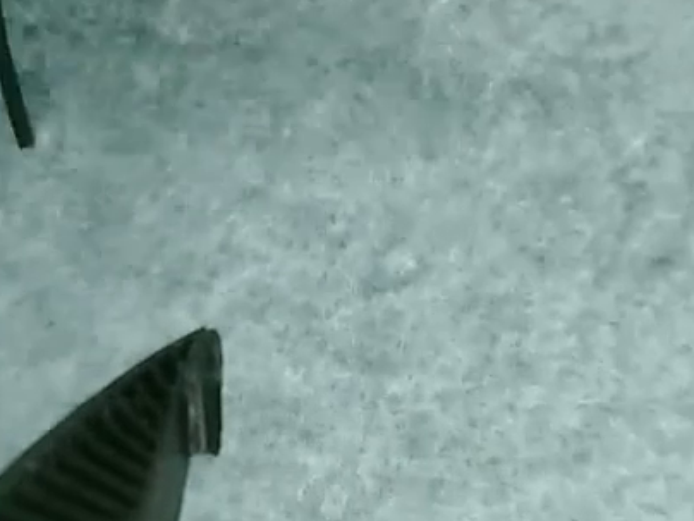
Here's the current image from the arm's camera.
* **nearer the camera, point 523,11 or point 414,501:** Point 523,11.
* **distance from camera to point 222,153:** 17 centimetres.
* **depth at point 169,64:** 16 centimetres.
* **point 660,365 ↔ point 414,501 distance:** 7 centimetres.
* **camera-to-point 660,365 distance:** 19 centimetres.
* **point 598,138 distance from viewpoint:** 18 centimetres.
